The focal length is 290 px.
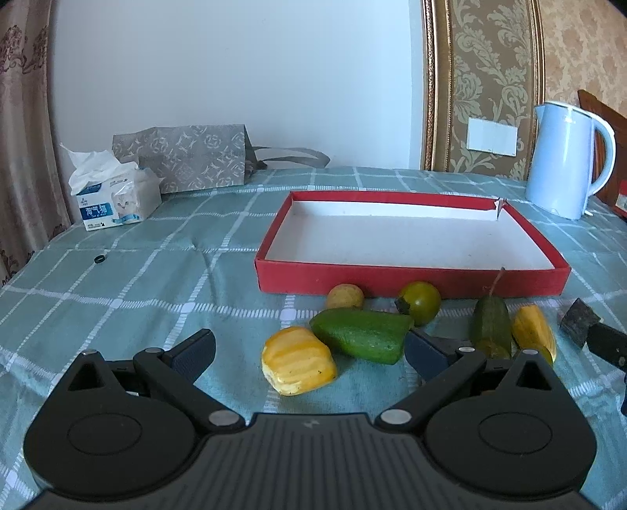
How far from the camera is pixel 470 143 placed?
0.66m

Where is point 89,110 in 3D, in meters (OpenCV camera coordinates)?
(-0.751, -0.515, 0.682)

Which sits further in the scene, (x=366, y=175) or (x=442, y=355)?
(x=366, y=175)

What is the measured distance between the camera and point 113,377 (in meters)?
0.07

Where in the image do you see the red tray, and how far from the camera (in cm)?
(412, 279), 23.0 cm

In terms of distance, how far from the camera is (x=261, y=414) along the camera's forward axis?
0.200ft

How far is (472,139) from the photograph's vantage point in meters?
0.65

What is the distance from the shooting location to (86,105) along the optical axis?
671 mm

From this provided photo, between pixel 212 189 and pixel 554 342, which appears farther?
pixel 212 189

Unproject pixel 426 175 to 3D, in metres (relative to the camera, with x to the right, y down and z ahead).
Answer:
(0.260, -0.192, 0.603)

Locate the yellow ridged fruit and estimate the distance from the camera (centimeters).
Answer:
[298,360], 16.7 centimeters

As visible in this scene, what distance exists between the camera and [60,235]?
1.320ft

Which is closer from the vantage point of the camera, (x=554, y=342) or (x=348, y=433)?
(x=348, y=433)

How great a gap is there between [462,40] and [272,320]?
80.0cm

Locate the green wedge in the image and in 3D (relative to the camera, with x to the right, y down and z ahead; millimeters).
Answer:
(362,339), at (32, 48, 178)

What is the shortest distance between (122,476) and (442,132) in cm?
80.7

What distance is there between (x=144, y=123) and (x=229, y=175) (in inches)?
19.84

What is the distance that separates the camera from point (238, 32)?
0.60m

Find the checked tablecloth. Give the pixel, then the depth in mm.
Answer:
[156, 282], 275 mm

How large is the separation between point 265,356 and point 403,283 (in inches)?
5.02

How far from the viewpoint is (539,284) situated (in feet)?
0.71
